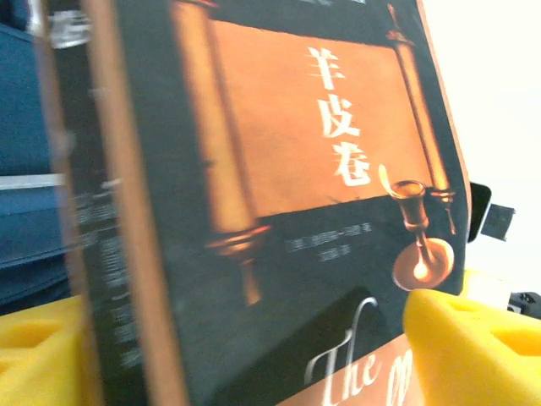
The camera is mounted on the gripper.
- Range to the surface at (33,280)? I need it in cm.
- Looks like 25.2 centimetres.
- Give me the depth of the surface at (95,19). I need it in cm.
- Depth: 6.6 centimetres.
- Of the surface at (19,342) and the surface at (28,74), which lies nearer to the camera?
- The surface at (19,342) is nearer the lens.
